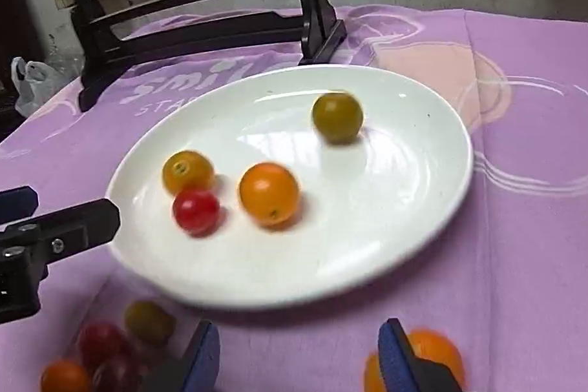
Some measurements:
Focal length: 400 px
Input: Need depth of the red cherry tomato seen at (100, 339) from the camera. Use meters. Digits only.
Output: 0.19
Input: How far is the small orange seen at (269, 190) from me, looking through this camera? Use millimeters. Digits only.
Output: 224
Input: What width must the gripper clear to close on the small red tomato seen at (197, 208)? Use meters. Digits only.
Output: 0.03
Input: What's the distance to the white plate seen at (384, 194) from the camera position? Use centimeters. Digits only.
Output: 25
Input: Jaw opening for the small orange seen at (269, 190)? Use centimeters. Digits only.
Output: 4
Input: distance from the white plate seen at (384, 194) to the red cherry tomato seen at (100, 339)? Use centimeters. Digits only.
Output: 19
